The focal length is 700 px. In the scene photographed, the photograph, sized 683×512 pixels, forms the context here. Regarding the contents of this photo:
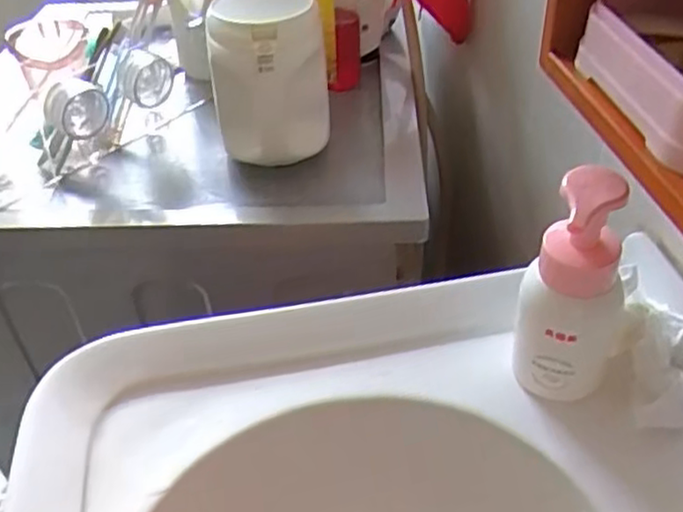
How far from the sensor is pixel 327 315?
53.3 centimetres

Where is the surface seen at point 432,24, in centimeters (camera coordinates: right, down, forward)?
(12.9, -32.8, 98.8)

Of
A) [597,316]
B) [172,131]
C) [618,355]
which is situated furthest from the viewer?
[172,131]

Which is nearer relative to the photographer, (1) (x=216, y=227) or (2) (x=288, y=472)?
(2) (x=288, y=472)

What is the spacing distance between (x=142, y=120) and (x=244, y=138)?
0.16 metres

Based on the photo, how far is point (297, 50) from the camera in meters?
0.68

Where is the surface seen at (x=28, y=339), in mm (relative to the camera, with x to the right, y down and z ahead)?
(-353, 94, 789)

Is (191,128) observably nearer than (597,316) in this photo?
No

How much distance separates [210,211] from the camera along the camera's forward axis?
725 millimetres

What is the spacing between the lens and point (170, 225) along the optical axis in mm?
726

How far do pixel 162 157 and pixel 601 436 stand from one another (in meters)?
0.56

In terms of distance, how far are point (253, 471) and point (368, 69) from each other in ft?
2.04

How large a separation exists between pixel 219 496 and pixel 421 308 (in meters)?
0.20

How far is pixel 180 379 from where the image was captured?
20.03 inches

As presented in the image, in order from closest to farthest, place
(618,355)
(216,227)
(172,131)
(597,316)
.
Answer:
(597,316) → (618,355) → (216,227) → (172,131)

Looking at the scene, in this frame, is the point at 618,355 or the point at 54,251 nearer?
the point at 618,355

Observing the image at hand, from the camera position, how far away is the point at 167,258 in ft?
2.33

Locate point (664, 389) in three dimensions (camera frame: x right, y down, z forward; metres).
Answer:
(0.211, 0.087, 0.456)

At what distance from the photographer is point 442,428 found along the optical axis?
1.536 feet

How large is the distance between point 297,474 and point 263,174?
0.40 meters

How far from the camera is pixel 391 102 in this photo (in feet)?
3.26

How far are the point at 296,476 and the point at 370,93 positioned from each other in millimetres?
565

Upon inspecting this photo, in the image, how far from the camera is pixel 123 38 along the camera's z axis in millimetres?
751
